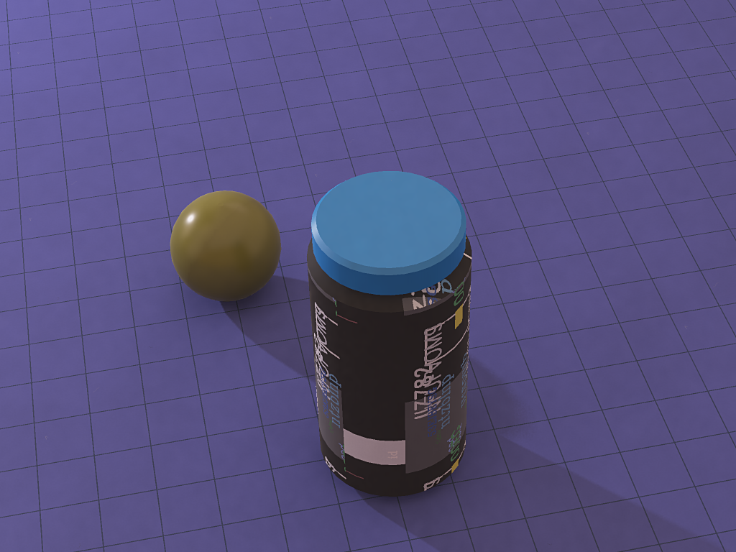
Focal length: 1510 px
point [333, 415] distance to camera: 66 centimeters
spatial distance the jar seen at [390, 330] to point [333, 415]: 7 centimeters
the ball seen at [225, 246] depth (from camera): 75 centimeters
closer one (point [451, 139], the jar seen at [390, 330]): The jar seen at [390, 330]
